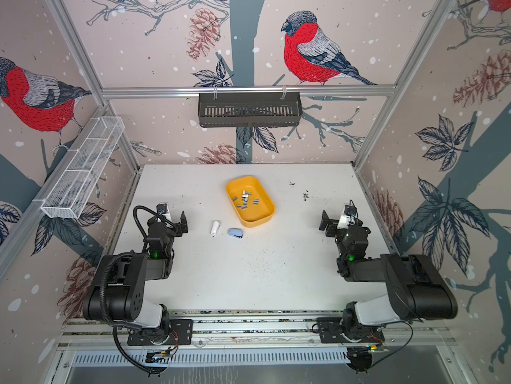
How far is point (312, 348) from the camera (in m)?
0.723
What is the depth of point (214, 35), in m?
0.821
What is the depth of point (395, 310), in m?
0.473
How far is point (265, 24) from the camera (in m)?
0.803
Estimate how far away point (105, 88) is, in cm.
94.2
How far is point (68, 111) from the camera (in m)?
0.803
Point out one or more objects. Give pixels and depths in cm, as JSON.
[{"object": "aluminium mounting rail", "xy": [278, 337], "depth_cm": 74.3}, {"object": "white wire mesh shelf", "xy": [68, 196], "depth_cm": 71.9}, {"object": "black wire basket shelf", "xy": [224, 111], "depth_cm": 108.0}, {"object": "yellow plastic tray", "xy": [253, 205], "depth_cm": 107.2}]
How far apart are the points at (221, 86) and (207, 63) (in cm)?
10.6
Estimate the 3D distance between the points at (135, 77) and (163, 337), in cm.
92.4
